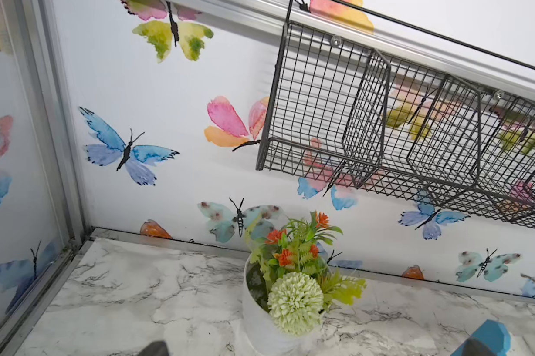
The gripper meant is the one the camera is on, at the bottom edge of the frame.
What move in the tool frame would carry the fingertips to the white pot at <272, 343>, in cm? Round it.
5 cm left, 27 cm down, 20 cm forward.

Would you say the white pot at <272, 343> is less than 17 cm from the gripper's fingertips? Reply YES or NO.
NO.

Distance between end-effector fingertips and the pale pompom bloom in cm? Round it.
24 cm.

